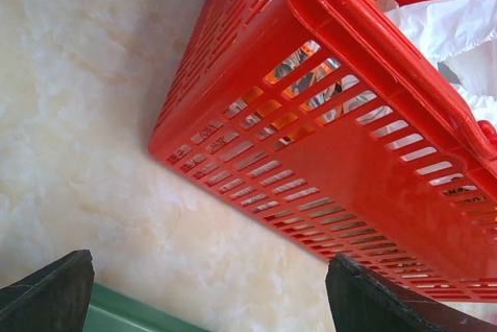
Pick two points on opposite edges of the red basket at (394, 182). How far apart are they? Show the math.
Physical size: about 24.0 cm
Opposite edges: (154, 131), (493, 131)
Apparent size = 493 - 154 = 339 px
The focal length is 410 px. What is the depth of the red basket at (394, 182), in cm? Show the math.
Depth = focal length * physical size / apparent size = 410 * 24.0 / 339 = 29.0 cm
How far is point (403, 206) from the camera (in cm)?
31.7
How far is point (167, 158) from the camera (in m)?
0.361
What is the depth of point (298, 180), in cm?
33.7
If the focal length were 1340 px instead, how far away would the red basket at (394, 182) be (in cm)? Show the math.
Depth = focal length * physical size / apparent size = 1340 * 24.0 / 339 = 94.9 cm
